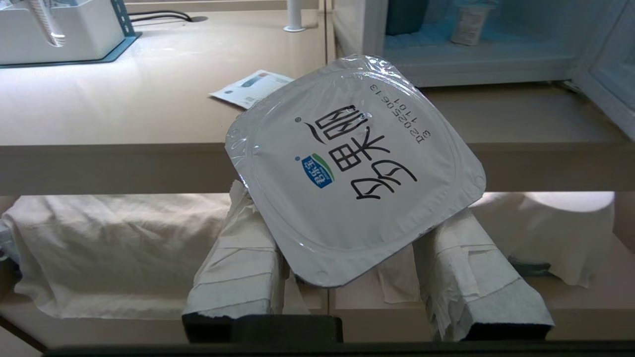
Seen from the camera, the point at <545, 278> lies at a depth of 80 cm.
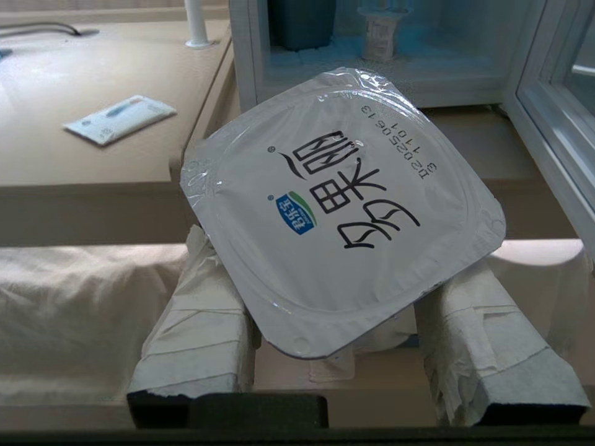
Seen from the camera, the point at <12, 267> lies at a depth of 77 cm.
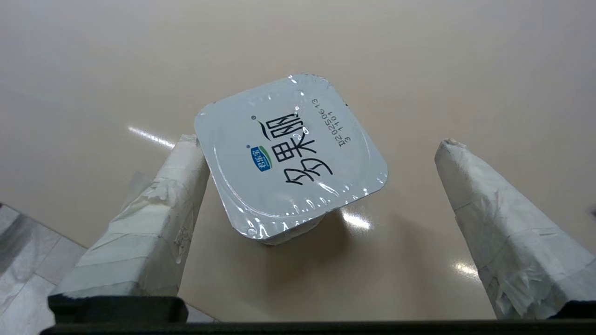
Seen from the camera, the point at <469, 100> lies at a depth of 19 cm.
